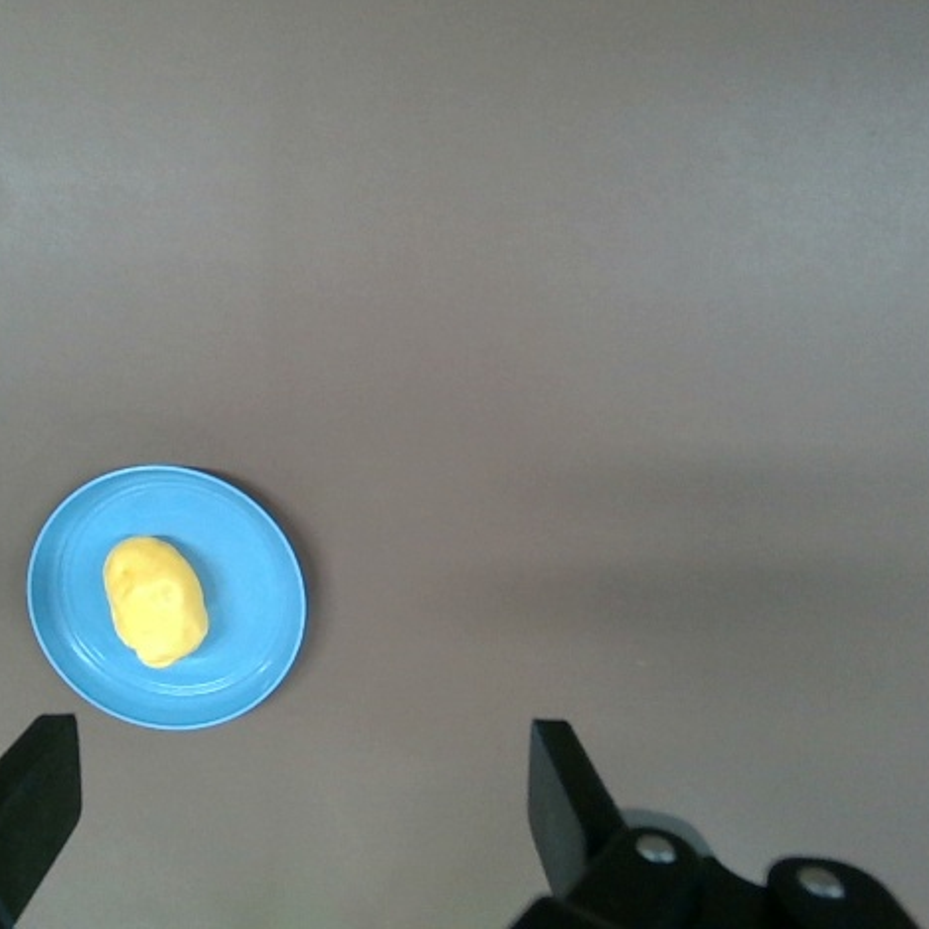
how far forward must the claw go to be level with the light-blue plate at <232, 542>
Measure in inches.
about 14.7 in

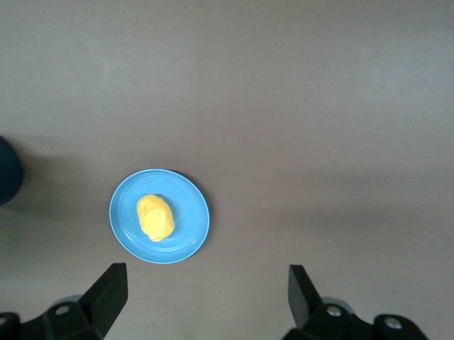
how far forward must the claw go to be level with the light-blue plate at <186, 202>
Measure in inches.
about 14.7 in

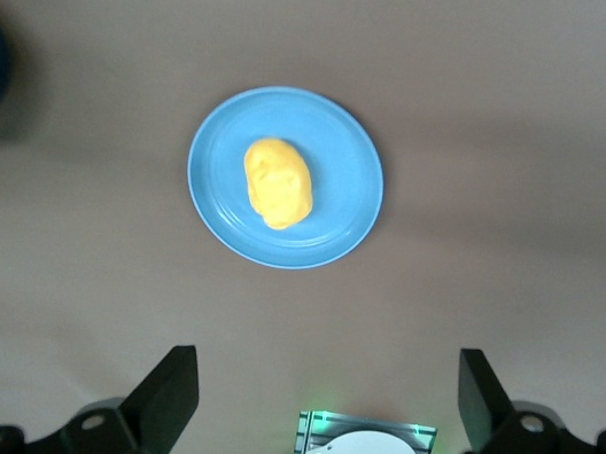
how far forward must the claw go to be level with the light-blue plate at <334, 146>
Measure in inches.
about 11.4 in

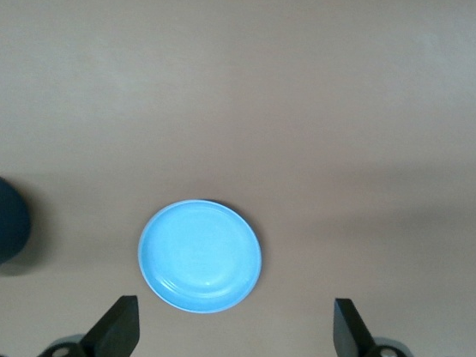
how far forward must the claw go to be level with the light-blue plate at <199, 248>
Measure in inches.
about 14.9 in

